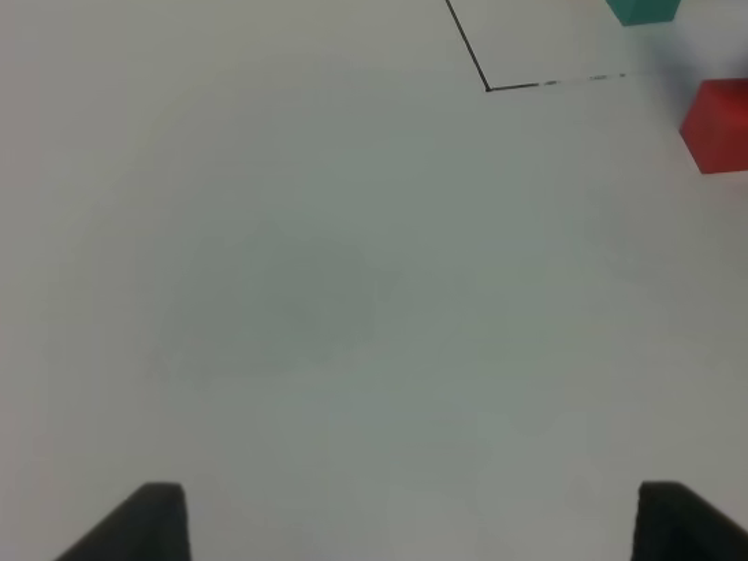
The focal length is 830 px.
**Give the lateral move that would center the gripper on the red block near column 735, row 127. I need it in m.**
Right 0.188m.

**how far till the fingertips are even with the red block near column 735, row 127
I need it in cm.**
36.8cm.

